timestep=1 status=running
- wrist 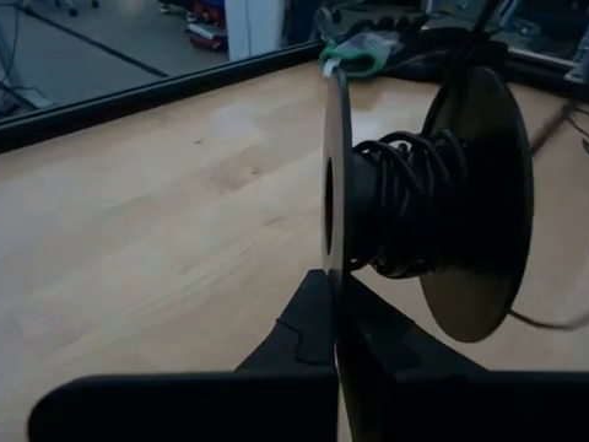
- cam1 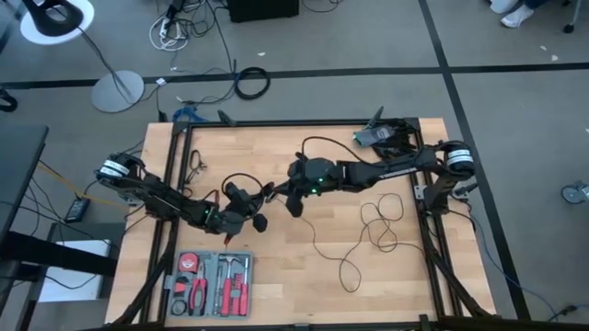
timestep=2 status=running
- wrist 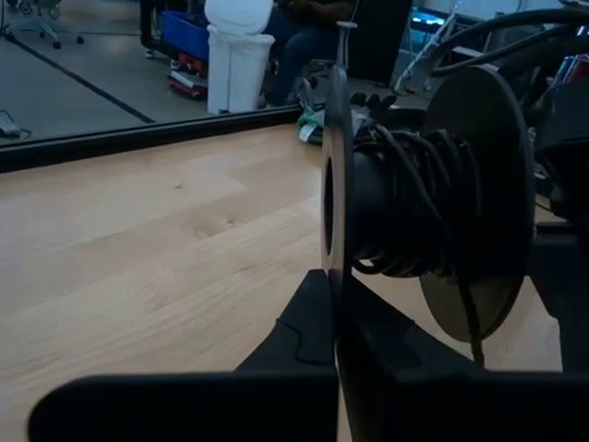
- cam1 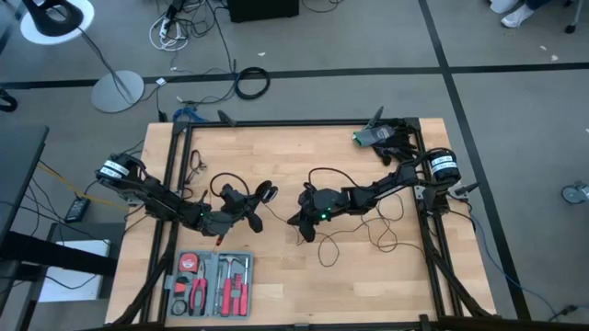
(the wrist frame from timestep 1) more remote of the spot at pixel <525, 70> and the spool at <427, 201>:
the spot at pixel <525, 70>
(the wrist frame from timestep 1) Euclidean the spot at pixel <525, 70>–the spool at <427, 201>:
20.9 in
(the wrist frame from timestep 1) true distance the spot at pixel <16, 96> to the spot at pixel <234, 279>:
102.3 in
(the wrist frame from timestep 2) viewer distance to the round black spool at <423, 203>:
4.1 in
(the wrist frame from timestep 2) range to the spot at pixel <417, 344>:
2.6 in
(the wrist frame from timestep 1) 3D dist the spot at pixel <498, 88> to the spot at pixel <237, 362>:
6.2 in
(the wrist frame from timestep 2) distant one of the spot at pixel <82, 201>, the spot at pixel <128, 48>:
the spot at pixel <128, 48>
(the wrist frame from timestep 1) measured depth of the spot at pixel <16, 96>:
87.3 in
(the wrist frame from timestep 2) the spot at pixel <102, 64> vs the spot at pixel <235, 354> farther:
the spot at pixel <102, 64>
